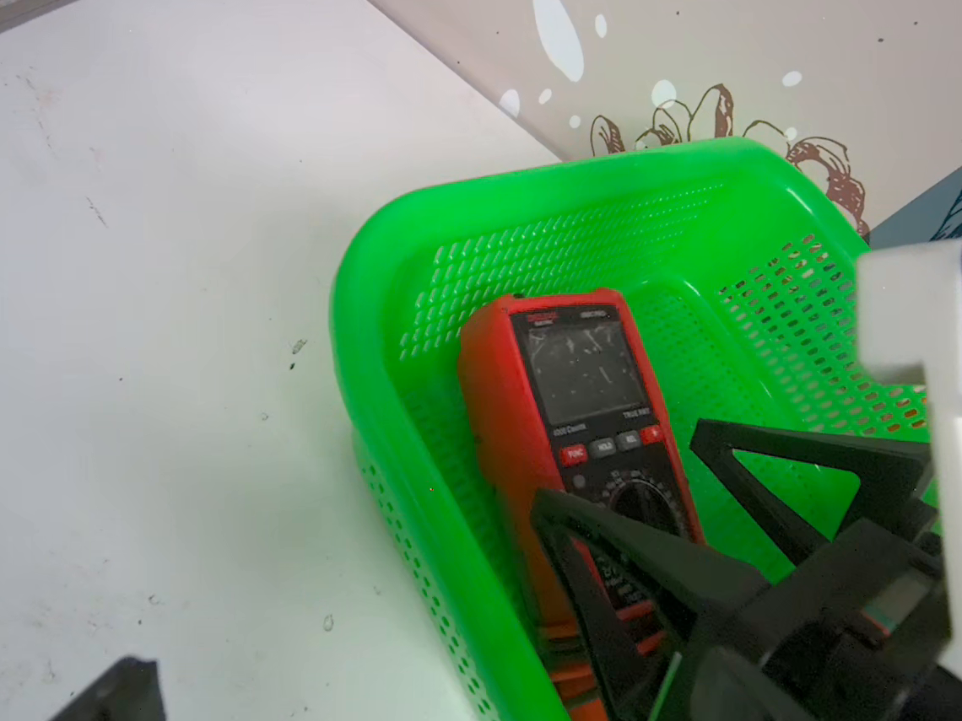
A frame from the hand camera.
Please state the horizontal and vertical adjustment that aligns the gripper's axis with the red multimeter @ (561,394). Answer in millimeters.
Right 56 mm, down 35 mm.
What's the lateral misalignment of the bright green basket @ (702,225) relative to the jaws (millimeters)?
Right 179 mm.
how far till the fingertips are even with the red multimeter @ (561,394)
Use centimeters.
14.6 cm.
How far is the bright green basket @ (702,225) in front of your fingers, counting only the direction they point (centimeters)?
30.7 cm.
